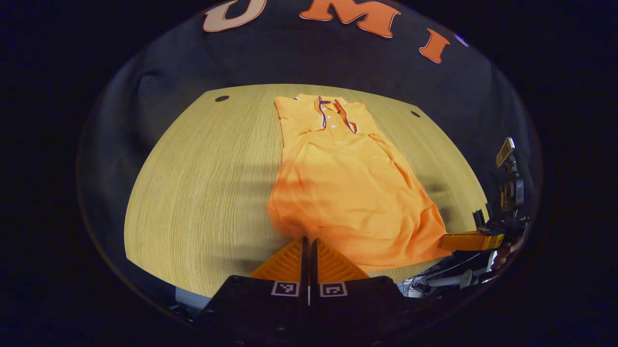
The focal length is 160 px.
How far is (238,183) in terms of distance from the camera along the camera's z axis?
0.761ft

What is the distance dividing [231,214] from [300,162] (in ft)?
0.470

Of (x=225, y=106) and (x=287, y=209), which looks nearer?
(x=287, y=209)

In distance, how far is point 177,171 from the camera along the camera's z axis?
22.7 cm

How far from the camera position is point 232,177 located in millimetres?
238

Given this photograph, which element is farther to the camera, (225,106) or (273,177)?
(225,106)

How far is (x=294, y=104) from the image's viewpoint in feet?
1.321

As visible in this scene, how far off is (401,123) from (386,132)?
131 millimetres

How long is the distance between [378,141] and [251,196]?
297mm

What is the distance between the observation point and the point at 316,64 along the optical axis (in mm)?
437

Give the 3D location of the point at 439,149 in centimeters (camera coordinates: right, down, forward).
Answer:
(44.3, -10.6, 37.2)

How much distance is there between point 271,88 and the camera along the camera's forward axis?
1.626 feet

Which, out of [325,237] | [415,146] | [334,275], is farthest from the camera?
[415,146]

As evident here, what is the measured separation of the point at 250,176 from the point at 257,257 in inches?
5.71

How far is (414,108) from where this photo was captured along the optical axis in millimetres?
559

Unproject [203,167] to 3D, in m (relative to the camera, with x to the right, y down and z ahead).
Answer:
(-0.197, -0.020, 0.243)

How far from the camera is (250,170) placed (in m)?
0.250

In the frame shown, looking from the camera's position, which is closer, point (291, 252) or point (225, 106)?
point (291, 252)

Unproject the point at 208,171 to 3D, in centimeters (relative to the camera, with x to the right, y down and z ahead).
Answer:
(-18.1, -1.3, 24.0)

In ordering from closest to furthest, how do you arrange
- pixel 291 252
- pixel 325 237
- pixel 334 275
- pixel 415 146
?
pixel 334 275 < pixel 291 252 < pixel 325 237 < pixel 415 146

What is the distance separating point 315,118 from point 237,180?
251 millimetres

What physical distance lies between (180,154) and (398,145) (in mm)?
527

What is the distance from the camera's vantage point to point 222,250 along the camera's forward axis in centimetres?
15.9
